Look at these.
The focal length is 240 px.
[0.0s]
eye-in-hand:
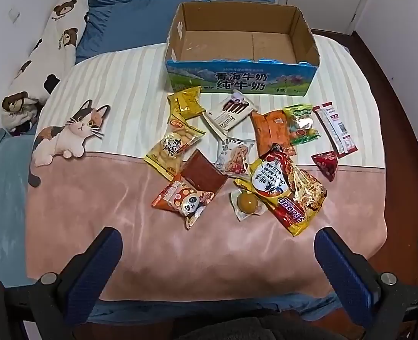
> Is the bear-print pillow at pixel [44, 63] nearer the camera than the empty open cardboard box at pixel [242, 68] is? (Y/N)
N
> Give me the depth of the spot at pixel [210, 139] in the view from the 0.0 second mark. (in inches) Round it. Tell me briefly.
Its depth is about 19 inches.
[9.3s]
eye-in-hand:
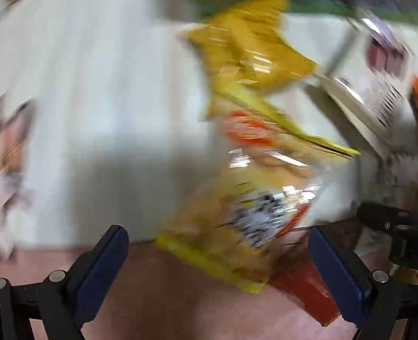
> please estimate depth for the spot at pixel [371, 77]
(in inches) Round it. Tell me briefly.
It's about 6 inches away.
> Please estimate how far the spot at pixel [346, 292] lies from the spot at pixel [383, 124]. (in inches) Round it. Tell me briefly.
That's roughly 6 inches.
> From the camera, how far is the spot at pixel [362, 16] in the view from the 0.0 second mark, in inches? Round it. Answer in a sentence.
The camera is 58 inches from the spot at pixel [362, 16] in the view from the 0.0 second mark.
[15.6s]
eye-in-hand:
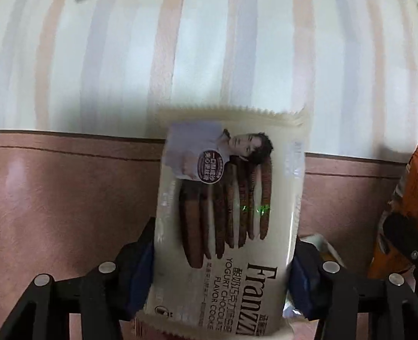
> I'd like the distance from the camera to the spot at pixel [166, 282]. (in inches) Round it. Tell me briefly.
3 inches, roughly.
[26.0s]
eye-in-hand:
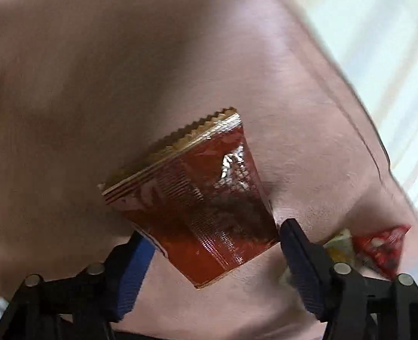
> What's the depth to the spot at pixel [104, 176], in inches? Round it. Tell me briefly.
Estimated at 4 inches.
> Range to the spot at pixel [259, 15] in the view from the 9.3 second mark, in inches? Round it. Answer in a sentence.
The camera is 6 inches from the spot at pixel [259, 15] in the view from the 9.3 second mark.
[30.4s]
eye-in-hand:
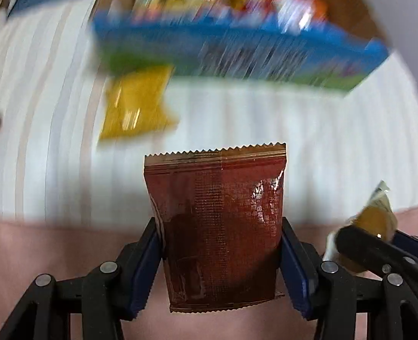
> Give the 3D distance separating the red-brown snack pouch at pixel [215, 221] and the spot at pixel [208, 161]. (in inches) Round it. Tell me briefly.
Somewhere around 1 inch.
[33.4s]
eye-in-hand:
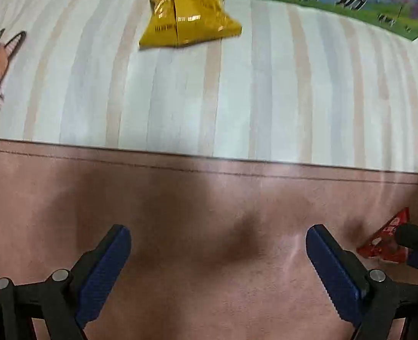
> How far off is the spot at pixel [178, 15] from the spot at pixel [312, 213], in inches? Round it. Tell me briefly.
Around 8 inches, point to point.
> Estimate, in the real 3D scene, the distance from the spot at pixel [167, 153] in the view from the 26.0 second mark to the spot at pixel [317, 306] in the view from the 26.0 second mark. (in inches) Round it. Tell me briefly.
They're about 3 inches apart.
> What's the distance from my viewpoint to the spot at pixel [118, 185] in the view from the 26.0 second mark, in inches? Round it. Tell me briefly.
Close to 4 inches.
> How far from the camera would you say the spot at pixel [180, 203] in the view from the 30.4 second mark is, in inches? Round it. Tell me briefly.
4 inches from the camera.
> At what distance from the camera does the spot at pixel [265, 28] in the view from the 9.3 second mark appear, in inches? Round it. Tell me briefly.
That's 6 inches.
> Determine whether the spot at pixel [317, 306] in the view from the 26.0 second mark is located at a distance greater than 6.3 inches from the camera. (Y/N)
N
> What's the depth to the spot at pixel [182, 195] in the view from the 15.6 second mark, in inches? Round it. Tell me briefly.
It's 3 inches away.
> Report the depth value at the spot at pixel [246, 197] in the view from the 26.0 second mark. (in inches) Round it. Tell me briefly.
Roughly 4 inches from the viewpoint.
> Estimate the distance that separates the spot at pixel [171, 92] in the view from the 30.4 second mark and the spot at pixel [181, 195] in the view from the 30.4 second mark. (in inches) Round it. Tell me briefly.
Somewhere around 8 inches.
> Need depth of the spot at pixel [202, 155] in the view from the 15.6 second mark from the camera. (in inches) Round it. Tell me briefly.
Estimated at 3 inches.
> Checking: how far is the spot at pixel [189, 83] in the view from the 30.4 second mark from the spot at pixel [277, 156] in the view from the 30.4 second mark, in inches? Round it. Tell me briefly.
Somewhere around 8 inches.
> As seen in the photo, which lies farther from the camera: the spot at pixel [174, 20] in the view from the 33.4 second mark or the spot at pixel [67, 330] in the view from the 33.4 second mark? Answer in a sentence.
The more distant is the spot at pixel [174, 20] in the view from the 33.4 second mark.
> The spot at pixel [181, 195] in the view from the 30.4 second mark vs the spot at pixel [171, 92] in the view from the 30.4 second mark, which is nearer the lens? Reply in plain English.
Looks like the spot at pixel [181, 195] in the view from the 30.4 second mark.
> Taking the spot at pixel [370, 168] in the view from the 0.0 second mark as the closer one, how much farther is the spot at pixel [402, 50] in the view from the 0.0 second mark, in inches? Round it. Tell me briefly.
29 inches farther.
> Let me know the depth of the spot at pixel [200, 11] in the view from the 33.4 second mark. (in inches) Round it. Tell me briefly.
7 inches.
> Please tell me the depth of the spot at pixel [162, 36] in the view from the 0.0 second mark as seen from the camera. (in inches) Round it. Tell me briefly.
40 inches.
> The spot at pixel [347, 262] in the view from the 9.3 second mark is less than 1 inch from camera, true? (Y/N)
N
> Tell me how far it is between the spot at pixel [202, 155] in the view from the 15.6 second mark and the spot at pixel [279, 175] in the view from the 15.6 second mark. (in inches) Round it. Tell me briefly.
About 1 inch, straight-line.
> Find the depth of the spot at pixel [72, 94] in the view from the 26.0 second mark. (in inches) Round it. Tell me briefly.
Somewhere near 3 inches.
